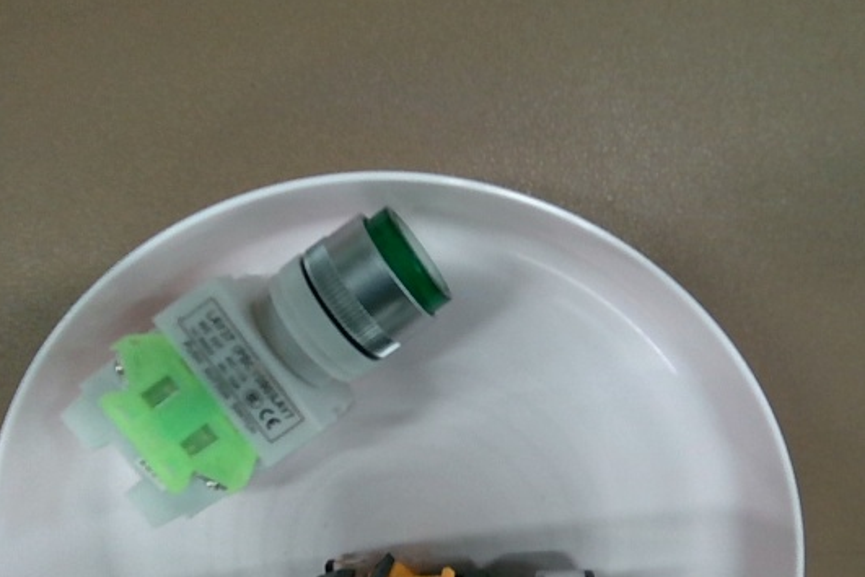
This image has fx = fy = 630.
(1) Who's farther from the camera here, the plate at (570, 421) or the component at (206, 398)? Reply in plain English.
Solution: The plate.
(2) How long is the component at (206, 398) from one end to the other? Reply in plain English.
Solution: It comes to about 0.076m.
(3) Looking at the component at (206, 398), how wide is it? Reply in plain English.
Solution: Maybe 0.035m.
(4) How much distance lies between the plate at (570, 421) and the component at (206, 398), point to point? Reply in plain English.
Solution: Around 0.081m.
